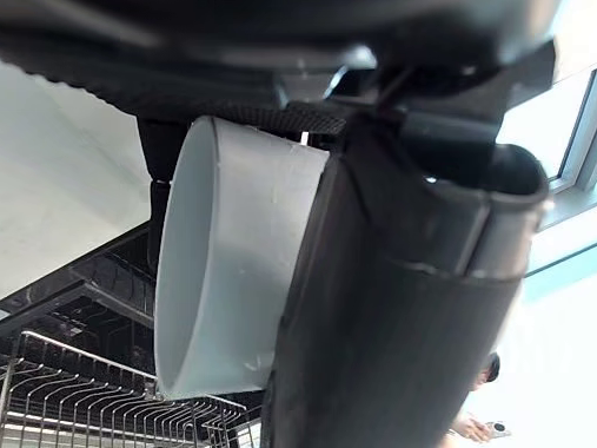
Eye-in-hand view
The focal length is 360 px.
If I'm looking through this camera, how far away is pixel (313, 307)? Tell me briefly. The depth is 62 millimeters.
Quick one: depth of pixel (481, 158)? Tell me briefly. I'd say 58 millimeters.
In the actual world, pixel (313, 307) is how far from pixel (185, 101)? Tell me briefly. Straight line: 68 millimeters.
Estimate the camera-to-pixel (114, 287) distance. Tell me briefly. It's roughly 286 millimeters from the lens.
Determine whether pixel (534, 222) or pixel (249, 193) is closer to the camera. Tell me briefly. Pixel (534, 222), I think.
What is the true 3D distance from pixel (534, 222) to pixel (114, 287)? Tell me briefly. Roughly 303 millimeters.
